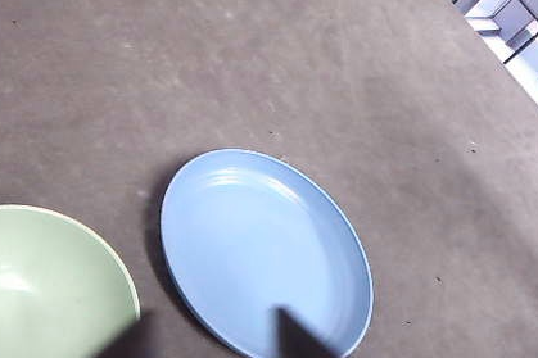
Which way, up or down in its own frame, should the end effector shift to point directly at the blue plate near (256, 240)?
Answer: down
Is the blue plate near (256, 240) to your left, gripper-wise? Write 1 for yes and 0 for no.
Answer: 0
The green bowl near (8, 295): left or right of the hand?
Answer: left
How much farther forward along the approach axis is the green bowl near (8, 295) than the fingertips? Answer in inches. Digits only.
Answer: 8.8
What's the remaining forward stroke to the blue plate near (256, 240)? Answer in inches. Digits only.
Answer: 13.6
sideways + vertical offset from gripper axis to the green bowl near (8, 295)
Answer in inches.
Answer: left by 5.3, down by 5.1
